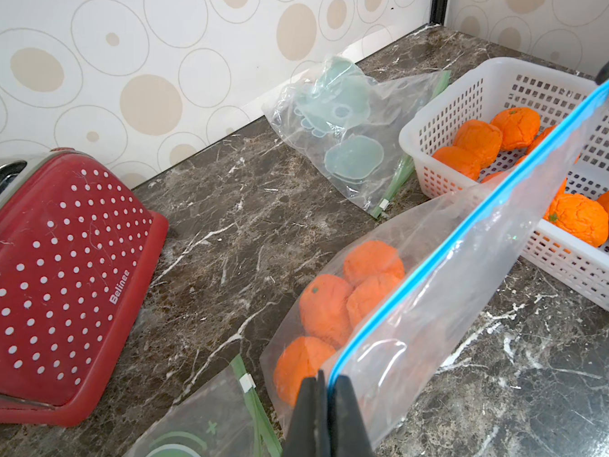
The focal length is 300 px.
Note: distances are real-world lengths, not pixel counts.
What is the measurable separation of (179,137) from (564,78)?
0.68 metres

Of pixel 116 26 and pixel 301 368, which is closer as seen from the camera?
pixel 301 368

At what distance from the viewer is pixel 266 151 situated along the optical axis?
1.977 feet

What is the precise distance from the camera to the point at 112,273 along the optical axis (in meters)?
0.40

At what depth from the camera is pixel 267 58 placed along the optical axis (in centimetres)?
65.7

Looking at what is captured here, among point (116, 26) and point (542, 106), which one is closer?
point (542, 106)

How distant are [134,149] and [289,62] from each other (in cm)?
37.2

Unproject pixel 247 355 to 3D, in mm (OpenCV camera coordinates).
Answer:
(-68, 146, 387)

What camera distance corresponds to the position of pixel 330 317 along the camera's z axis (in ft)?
1.05

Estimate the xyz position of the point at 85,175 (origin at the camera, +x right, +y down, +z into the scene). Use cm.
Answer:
(-25.9, -6.0, 37.9)

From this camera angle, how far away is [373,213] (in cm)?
46.5

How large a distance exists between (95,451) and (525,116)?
2.257 feet

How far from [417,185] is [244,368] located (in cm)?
35.5

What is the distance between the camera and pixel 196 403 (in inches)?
14.31

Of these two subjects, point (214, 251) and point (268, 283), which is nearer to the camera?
point (268, 283)

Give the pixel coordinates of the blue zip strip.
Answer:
(462, 225)

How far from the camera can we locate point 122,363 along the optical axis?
0.41 meters

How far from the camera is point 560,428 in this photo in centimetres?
28.6
